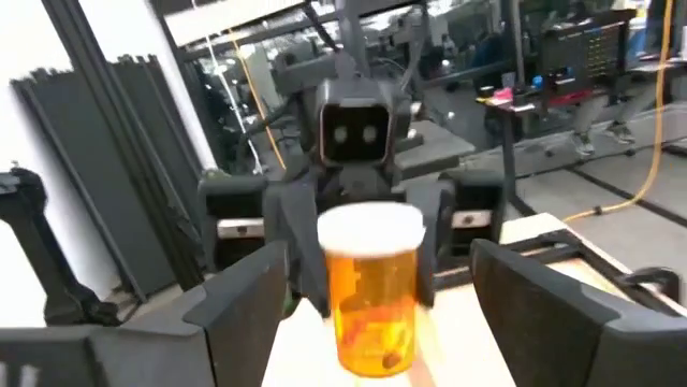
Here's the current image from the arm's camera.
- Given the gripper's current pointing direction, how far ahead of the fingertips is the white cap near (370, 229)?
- 4 centimeters
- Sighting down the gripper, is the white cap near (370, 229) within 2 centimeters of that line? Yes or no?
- Yes
